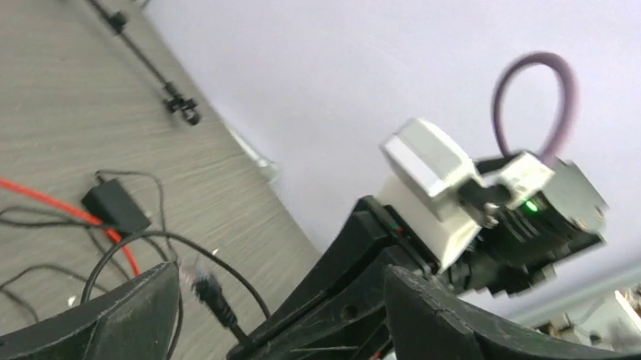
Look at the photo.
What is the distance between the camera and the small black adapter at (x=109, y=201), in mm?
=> ~473 mm
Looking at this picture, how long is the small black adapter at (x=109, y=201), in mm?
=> ~71 mm
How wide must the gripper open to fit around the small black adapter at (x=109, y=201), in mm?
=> ~46 mm
